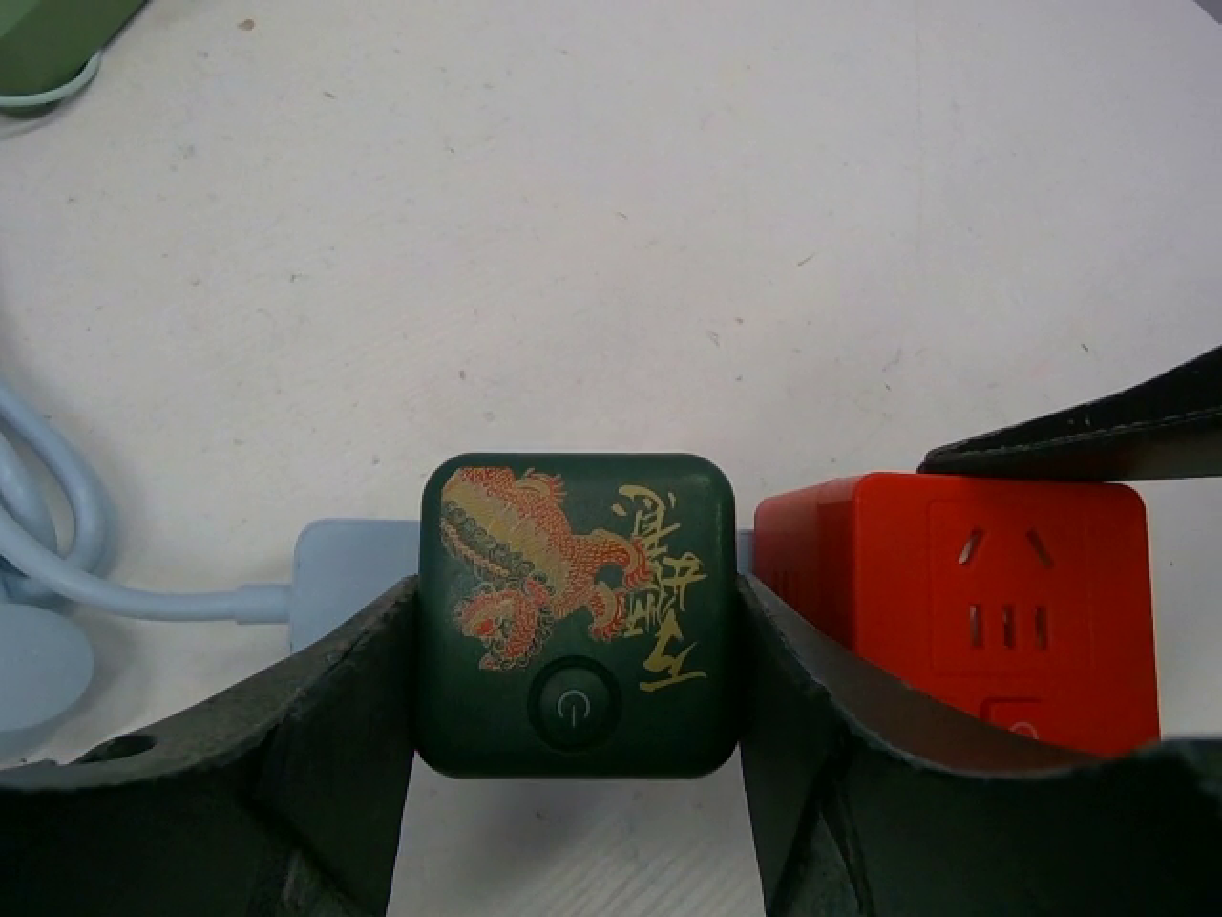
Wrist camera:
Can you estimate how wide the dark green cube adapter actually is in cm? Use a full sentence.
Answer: To fit around the dark green cube adapter, the fingers should spread 5.4 centimeters.
